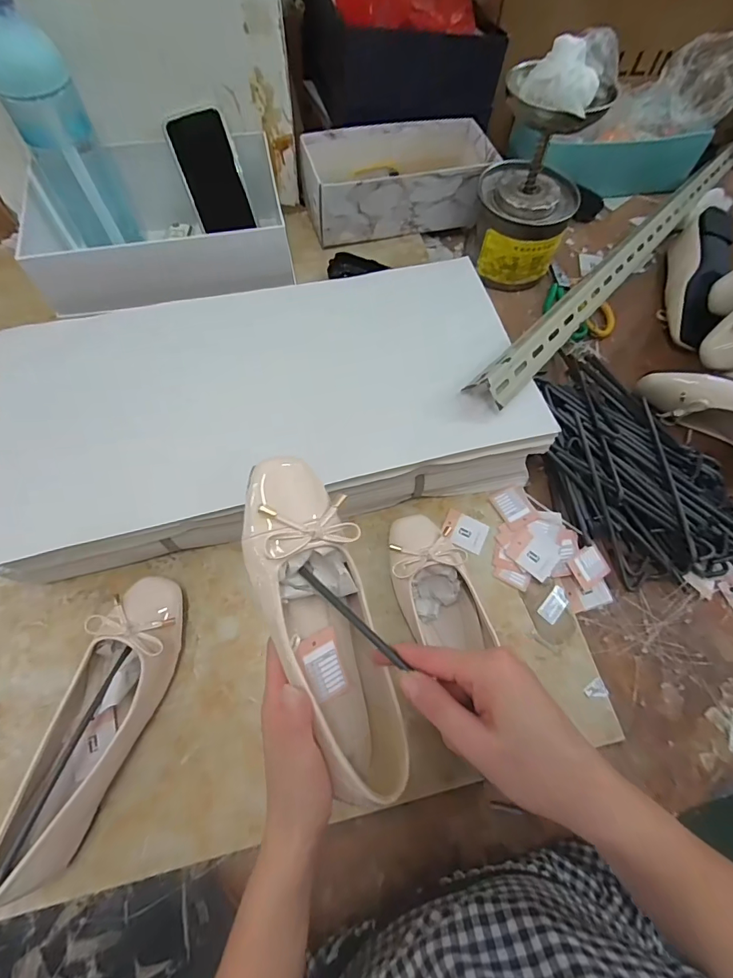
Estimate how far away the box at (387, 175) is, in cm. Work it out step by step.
Opposite edges: (303, 186), (500, 158)
Actual size ≈ 30.3 cm
Size in the image = sqrt((500 - 303)^2 + (186 - 158)^2) = 199 px
Focal length ≈ 440 px
Distance = focal length * actual size / size in the image = 440 * 30.3 / 199 = 67.0 cm
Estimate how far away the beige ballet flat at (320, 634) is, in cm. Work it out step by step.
Opposite edges: (284, 457), (366, 809)
Actual size ≈ 25.4 cm
Size in the image = sqrt((366 - 284)^2 + (809 - 457)^2) = 361 px
Distance = focal length * actual size / size in the image = 440 * 25.4 / 361 = 31.0 cm
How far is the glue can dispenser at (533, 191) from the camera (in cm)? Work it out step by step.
Opposite edges: (572, 34), (508, 290)
Actual size ≈ 34.6 cm
Size in the image = sqrt((572 - 508)^2 + (290 - 34)^2) = 264 px
Distance = focal length * actual size / size in the image = 440 * 34.6 / 264 = 57.7 cm
